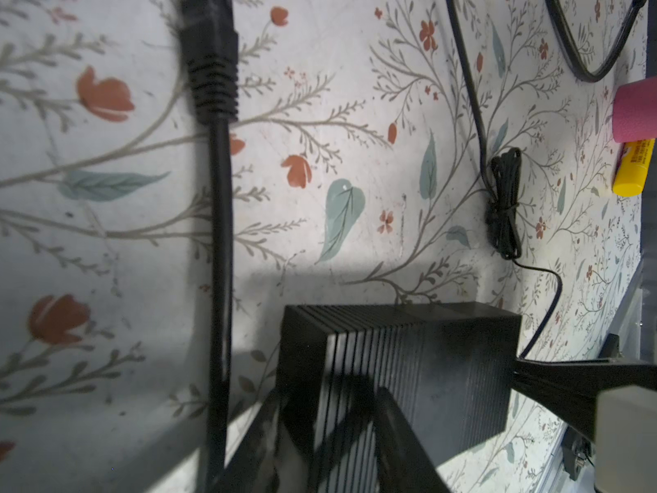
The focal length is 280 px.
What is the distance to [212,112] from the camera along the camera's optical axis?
0.074 m

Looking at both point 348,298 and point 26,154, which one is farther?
point 348,298

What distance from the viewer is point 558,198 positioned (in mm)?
249

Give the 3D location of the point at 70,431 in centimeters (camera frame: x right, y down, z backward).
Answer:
(-6.7, 4.5, -7.1)

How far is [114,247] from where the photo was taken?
0.073m

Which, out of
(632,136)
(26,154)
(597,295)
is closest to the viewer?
(26,154)

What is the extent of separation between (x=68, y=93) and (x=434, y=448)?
17.0 cm

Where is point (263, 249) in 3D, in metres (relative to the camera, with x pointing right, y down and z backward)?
(-0.023, 0.001, -0.097)

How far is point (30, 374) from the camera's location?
6.6 cm

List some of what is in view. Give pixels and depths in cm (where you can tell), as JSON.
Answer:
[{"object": "yellow tube", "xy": [632, 169], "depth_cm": 33.0}, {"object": "thick black cable", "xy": [219, 256]}, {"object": "bundled thin cord", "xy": [503, 208]}, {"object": "pink speaker", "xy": [650, 107], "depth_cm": 29.3}]

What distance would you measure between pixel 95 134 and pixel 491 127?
0.646 ft

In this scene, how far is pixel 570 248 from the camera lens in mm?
279

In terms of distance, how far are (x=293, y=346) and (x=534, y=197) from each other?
0.740 ft

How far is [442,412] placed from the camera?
0.123m

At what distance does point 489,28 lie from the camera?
0.162 metres

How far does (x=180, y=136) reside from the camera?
79 mm

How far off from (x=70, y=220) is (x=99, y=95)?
0.030 metres

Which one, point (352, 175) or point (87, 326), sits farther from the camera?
point (352, 175)
